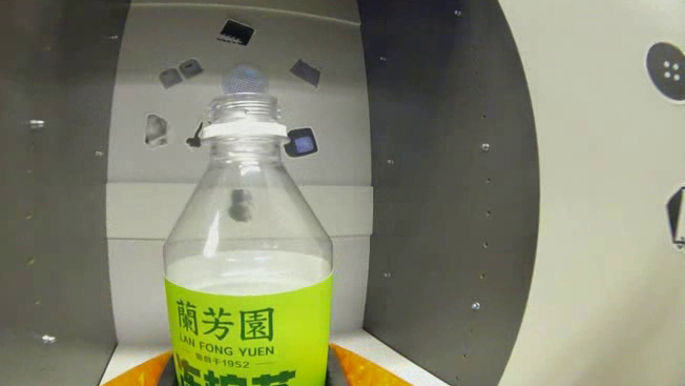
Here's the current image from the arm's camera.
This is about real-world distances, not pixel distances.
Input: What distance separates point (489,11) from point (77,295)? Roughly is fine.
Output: Approximately 49 cm.
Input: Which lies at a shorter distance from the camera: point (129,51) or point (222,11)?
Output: Point (129,51).
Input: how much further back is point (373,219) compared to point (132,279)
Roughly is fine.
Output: Approximately 13 cm.
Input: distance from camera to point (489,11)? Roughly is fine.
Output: Approximately 26 cm.
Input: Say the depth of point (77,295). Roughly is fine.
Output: Approximately 22 cm.
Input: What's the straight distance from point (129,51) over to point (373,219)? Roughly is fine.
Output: Approximately 44 cm.
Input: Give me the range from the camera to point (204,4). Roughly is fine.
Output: Approximately 40 cm.
